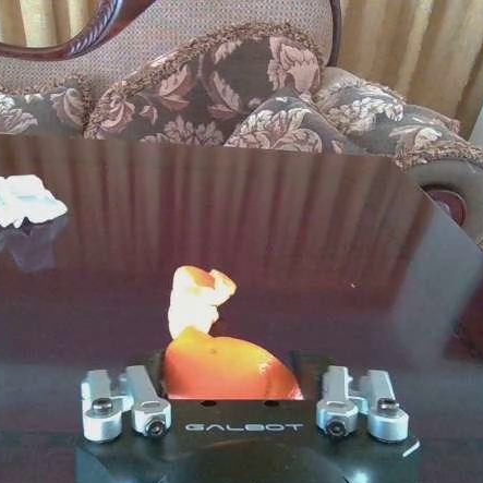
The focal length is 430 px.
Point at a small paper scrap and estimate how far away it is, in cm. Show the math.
Location: (13, 198)
Opposite edges: (13, 176), (14, 226)
Apparent span = √((14 - 13)² + (226 - 176)²) = 50 px
True span ≈ 3.8 cm
Depth = focal length · true span / apparent span = 430 · 3.8 / 50 = 32.7 cm
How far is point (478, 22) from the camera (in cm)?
197.0
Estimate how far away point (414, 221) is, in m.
0.370
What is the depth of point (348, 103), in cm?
116.3
